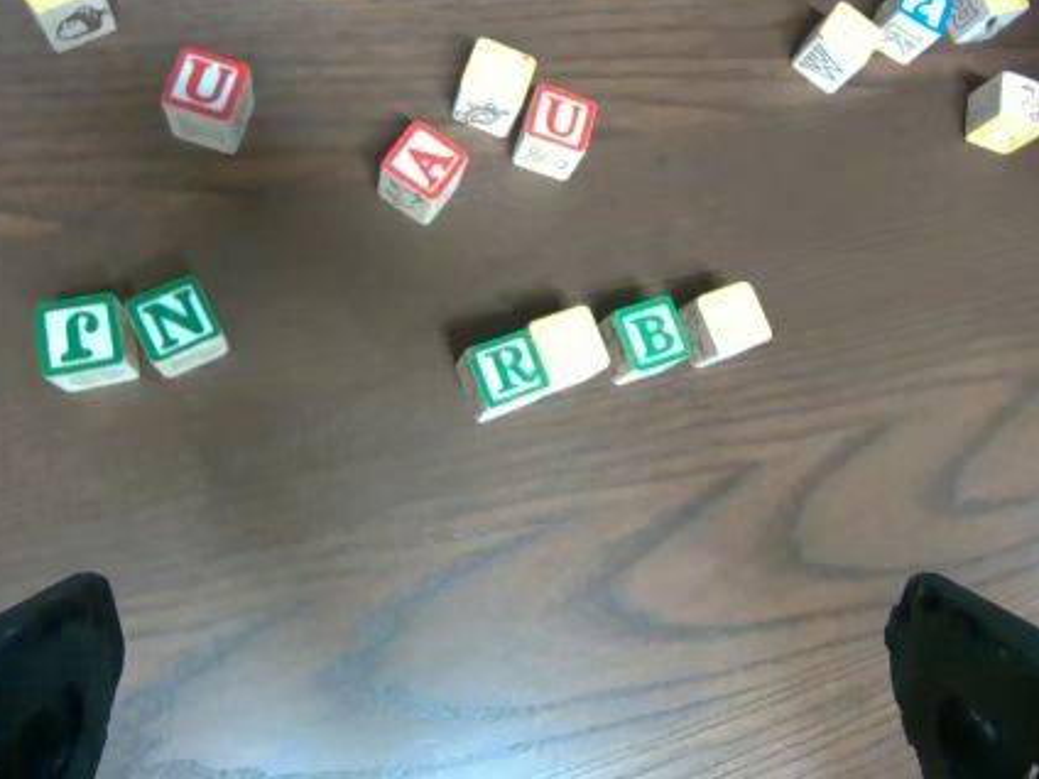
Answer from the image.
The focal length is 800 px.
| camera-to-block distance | 35.5 cm |
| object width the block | 3.4 cm |
